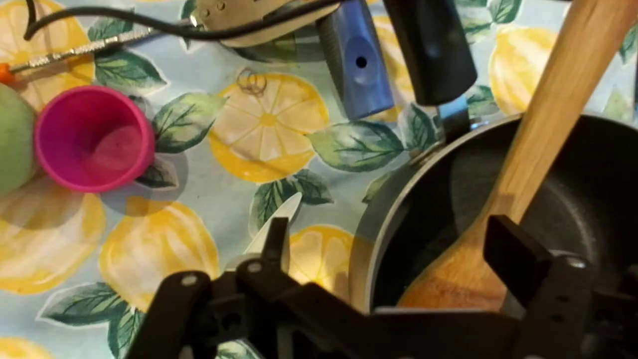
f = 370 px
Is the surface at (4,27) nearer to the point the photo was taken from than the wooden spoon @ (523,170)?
nope
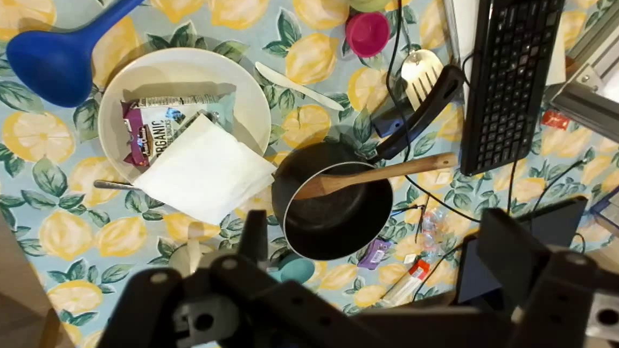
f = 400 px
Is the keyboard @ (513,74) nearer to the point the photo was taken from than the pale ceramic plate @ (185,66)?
nope
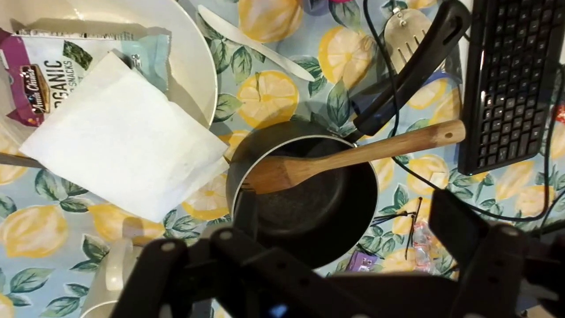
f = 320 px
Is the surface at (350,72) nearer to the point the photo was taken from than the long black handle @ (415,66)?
nope
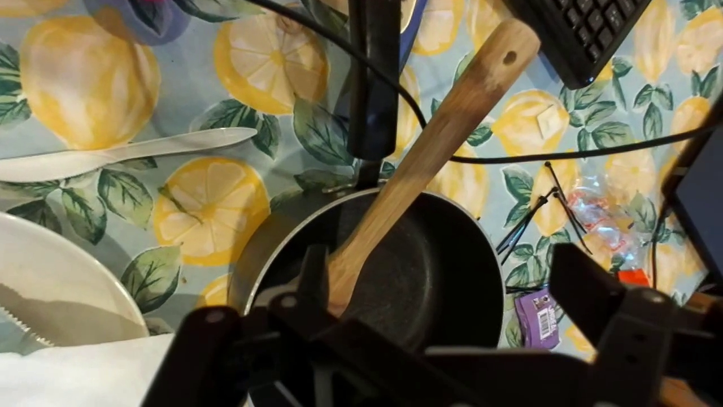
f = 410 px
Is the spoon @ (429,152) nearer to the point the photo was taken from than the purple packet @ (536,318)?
yep
